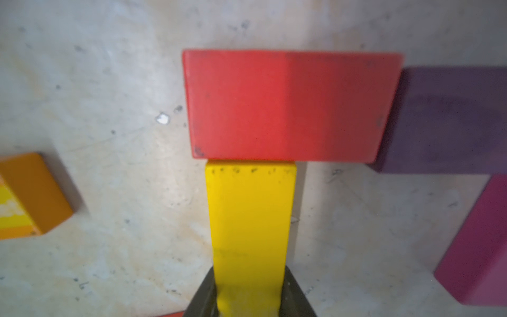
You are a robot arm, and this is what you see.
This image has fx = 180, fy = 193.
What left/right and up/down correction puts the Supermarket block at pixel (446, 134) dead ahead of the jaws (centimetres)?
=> 5.9 centimetres right / 7.2 centimetres up
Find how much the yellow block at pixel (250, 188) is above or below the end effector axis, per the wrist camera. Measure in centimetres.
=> 5.3 centimetres up
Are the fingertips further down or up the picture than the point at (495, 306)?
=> up
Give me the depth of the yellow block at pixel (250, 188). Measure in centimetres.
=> 6.2 centimetres
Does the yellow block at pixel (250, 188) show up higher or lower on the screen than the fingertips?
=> higher
